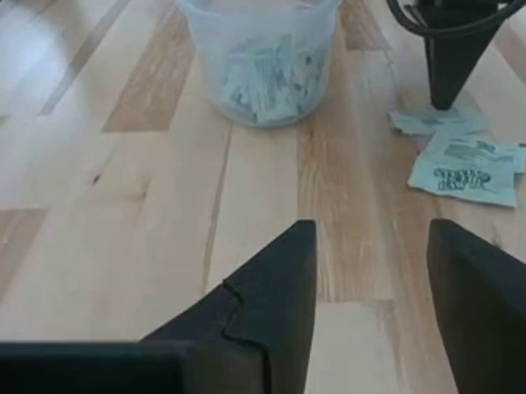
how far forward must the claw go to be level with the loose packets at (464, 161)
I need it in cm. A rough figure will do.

20 cm in the pointing direction.

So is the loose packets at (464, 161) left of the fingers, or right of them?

I'd say right.

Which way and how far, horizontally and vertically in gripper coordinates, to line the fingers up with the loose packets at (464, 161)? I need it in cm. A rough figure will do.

You'd move 8 cm right and 6 cm down.

